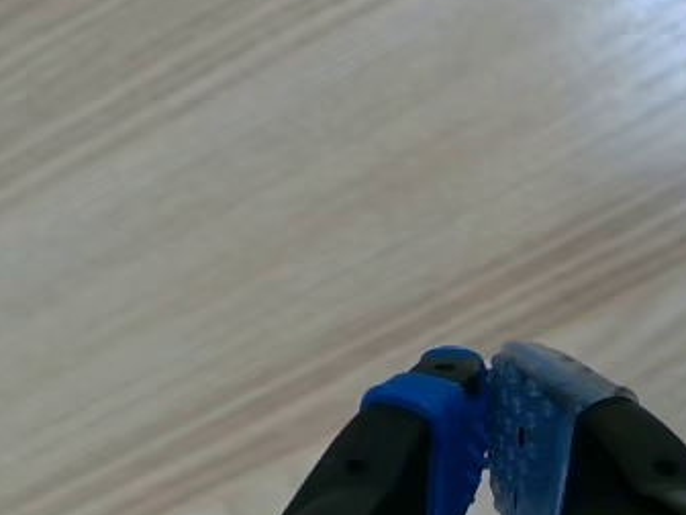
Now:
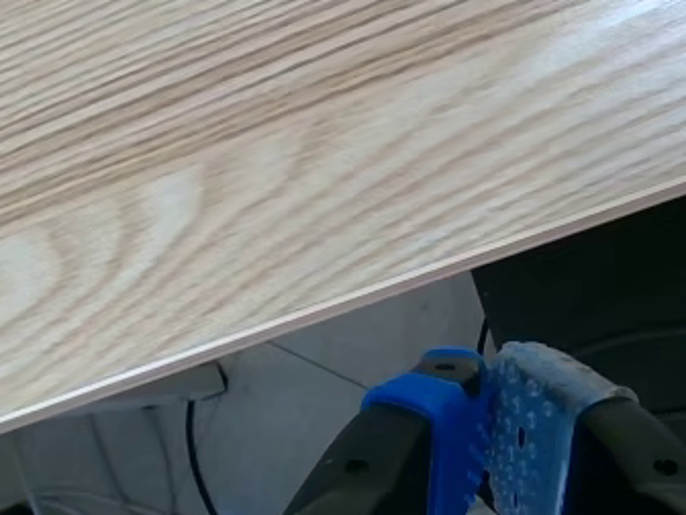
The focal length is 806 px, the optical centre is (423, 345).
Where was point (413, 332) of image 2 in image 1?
hidden
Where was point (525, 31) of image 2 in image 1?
[644, 290]
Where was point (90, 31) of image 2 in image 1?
[252, 323]
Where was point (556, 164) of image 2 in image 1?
out of view
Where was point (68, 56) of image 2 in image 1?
[233, 346]
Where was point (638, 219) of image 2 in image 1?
out of view
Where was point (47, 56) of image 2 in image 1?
[215, 347]
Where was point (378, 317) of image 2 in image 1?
hidden
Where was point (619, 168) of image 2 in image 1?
out of view
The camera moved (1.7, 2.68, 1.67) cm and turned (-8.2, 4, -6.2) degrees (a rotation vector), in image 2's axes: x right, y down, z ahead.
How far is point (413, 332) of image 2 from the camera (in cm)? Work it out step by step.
In image 1: hidden, so can't triangulate
Depth ≈ 87.6 cm
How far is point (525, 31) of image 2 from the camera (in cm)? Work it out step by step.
In image 1: (644, 290)
Lens distortion: small
With the camera's turn undone = (644, 290) rotated by (8.2, -4, 6.2) degrees = (599, 196)
Disparity in y = 196 - 31 = 165 px
Pixels from centre = 196 - 345 = -149 px
Depth = (focal length * move down - pixels from centre * move ahead) / disparity = (806 * 2.68 - (-149) * 1.67) / 165 = (2160.08 - (-248.83)) / 165 = 2408.91 / 165 = 14.6 cm
